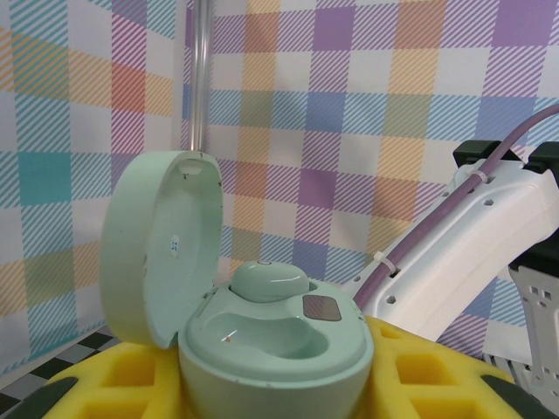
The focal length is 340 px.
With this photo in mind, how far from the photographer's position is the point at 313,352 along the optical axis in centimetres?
6.7

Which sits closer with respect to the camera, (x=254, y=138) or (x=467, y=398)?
(x=467, y=398)

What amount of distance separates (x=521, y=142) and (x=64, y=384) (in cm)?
78.4

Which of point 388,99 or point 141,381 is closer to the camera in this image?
point 141,381

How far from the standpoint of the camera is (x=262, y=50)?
825mm

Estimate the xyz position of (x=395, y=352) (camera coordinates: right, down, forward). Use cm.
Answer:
(2.5, 2.9, 7.1)

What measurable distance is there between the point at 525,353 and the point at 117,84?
97.7cm

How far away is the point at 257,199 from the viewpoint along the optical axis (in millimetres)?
884

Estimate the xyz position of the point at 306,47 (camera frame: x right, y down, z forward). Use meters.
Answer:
(0.072, -0.374, 0.783)

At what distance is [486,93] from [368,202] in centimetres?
30.7

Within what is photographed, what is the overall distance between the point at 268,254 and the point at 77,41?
0.604 meters

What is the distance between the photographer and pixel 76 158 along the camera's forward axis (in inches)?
24.66

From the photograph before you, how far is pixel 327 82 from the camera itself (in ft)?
2.533

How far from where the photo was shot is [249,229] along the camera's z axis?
0.905m

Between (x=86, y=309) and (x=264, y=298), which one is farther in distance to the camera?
(x=86, y=309)

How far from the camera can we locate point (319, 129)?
795 mm

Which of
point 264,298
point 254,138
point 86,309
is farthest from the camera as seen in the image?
point 254,138

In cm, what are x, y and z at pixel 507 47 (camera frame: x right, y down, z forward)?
(43.2, -30.3, 63.0)

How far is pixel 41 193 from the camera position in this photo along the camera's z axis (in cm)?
57.6

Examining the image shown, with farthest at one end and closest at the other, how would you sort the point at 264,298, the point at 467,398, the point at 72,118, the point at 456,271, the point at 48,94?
the point at 72,118 → the point at 48,94 → the point at 456,271 → the point at 264,298 → the point at 467,398

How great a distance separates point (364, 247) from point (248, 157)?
1.189 ft

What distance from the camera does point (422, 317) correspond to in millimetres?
209
